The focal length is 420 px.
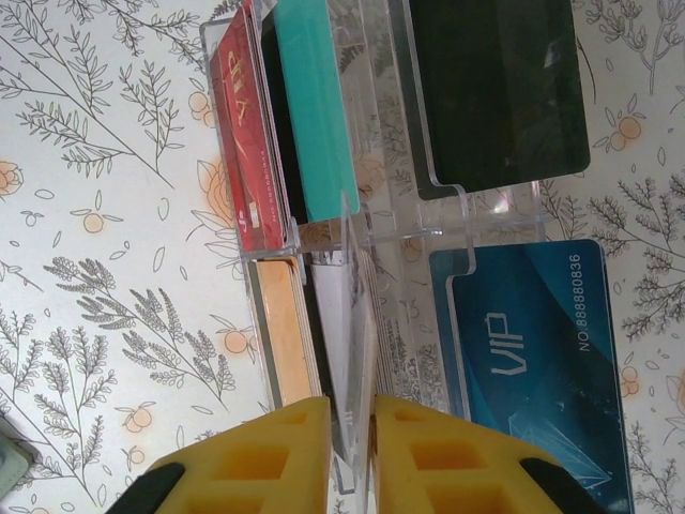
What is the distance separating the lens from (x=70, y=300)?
0.660ft

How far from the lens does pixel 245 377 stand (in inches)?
8.34

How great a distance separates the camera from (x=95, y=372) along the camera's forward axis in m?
0.204

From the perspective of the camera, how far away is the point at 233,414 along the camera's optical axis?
0.212m

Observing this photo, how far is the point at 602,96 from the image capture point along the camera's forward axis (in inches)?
8.74

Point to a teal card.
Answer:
(316,107)

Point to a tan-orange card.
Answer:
(282,331)

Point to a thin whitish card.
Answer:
[346, 331]

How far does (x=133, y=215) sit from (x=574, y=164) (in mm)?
188

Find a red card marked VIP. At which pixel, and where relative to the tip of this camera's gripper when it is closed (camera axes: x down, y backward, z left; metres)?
[244,139], offset (-0.083, -0.075, 0.042)

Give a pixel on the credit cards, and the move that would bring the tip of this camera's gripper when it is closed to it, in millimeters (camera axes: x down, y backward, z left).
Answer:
(321, 214), offset (-51, -57, 10)

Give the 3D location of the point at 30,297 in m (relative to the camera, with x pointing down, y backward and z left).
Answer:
(0.020, -0.199, 0.152)

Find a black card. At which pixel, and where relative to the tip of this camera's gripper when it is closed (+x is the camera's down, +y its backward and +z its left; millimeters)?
(497, 86), offset (-84, -25, -42)

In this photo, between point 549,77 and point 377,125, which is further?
point 377,125

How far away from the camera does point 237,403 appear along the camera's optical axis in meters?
0.212

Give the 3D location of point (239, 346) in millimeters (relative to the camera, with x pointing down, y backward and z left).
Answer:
(45, -211, 54)

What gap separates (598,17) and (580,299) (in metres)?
0.193

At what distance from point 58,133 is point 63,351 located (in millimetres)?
105

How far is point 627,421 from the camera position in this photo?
23.5cm

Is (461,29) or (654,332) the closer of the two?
(461,29)

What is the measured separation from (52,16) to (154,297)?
5.47 inches

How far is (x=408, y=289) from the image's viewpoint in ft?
0.713

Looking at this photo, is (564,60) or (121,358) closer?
(564,60)
